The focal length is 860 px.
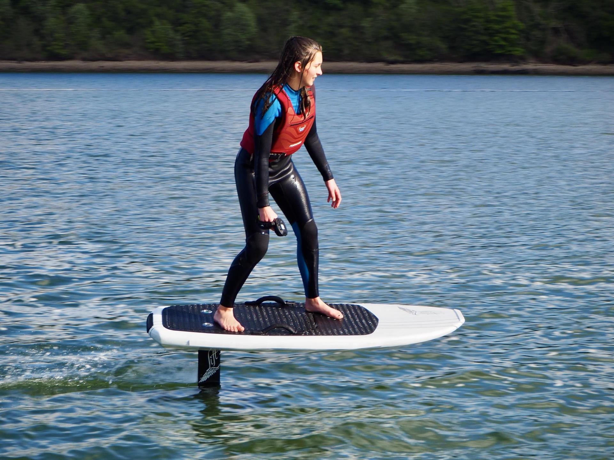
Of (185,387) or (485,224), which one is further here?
(485,224)

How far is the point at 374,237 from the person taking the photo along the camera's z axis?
32.9 ft

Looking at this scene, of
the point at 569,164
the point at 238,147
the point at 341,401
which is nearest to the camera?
the point at 341,401

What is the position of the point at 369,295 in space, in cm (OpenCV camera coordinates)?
(55, 58, 746)

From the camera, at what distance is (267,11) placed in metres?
76.0

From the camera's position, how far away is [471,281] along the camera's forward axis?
8.06 metres

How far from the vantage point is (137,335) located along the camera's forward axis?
6488 millimetres

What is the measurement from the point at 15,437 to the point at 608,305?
497cm

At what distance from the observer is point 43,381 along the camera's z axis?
18.1 feet

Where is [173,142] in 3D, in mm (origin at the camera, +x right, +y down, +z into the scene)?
(-3344, -2188, 21469)

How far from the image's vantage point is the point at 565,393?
215 inches

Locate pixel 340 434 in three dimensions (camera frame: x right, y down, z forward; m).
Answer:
(0.19, 1.17, 4.88)

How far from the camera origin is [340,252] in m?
9.20

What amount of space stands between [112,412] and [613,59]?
69579 mm

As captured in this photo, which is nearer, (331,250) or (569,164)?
(331,250)

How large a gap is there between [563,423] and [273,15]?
7369 cm

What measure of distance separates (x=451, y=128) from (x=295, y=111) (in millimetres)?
20434

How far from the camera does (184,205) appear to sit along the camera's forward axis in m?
12.4

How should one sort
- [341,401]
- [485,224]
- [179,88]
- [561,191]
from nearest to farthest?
[341,401] → [485,224] → [561,191] → [179,88]

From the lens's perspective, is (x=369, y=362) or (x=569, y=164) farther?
(x=569, y=164)

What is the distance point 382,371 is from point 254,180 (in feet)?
5.40

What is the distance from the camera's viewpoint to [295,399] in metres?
5.36

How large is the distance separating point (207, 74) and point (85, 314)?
63.5m
